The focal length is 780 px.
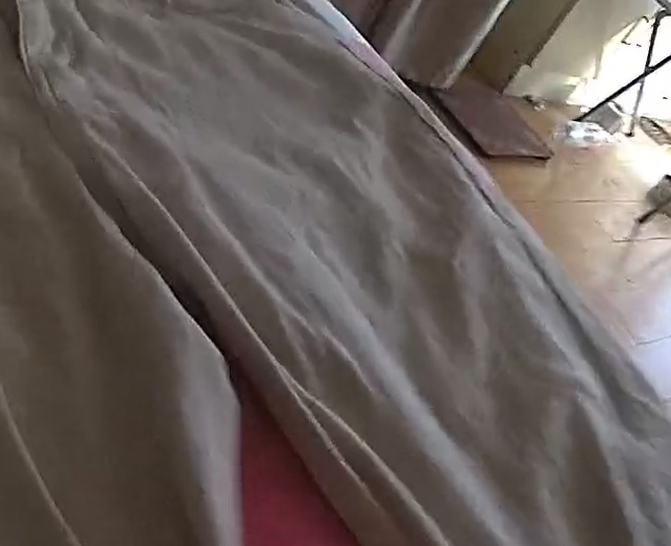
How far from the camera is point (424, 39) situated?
1.69 m

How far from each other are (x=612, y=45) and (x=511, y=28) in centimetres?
33.1

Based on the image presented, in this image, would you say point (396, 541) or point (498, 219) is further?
point (498, 219)

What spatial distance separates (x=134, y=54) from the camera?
421 mm

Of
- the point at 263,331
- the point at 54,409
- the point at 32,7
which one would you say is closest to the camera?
the point at 54,409

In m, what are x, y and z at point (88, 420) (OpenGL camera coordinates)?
(-0.086, -0.048, -0.254)

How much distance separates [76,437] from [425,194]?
0.25m

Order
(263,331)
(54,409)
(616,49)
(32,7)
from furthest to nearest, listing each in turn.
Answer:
(616,49) → (32,7) → (263,331) → (54,409)

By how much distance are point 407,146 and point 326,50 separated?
3.57 inches

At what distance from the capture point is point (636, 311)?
63.05 inches

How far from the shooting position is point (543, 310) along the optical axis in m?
0.42

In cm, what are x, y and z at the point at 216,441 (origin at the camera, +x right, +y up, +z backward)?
(-4.2, -5.8, -26.6)

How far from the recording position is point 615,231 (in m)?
1.82

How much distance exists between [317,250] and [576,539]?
0.18 meters

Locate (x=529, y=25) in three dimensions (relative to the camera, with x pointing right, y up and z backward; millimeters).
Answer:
(479, 648, -1887)

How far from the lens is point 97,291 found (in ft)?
0.95

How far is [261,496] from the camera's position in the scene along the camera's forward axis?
0.28 meters

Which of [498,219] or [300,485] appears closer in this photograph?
[300,485]

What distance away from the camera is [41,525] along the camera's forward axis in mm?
222

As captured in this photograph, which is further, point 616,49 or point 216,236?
point 616,49

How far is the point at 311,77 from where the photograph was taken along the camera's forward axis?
1.554 ft

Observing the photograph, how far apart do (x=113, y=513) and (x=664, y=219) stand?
2035 mm
